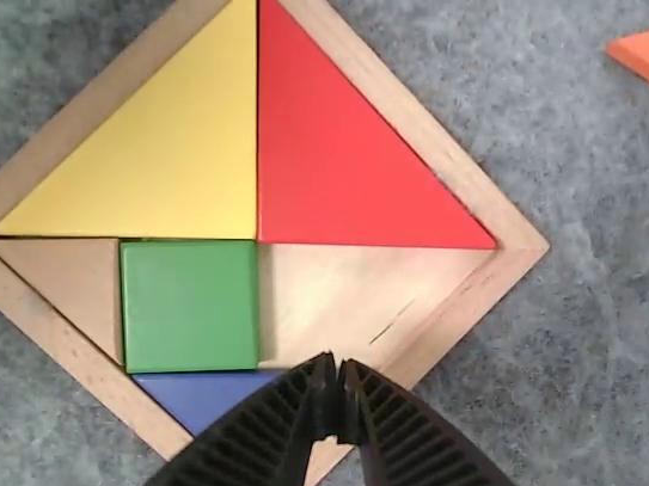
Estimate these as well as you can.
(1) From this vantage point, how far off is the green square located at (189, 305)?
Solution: About 154 mm from the camera.
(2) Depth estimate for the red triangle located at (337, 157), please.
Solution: The camera is 154 mm from the red triangle located at (337, 157).
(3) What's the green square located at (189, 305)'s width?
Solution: 37 mm, roughly.
